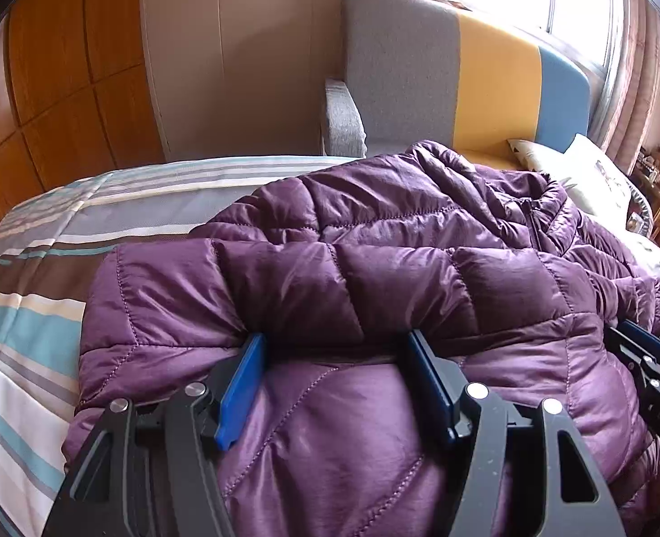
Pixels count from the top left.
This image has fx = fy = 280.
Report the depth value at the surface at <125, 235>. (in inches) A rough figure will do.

around 7 in

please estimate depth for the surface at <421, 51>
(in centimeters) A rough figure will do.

around 62 cm

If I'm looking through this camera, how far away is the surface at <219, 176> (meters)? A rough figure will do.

around 0.23 m

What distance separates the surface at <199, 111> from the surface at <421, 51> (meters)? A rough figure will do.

around 0.99 m

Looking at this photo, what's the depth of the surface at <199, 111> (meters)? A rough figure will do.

around 1.05 m

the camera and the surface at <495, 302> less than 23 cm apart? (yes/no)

yes

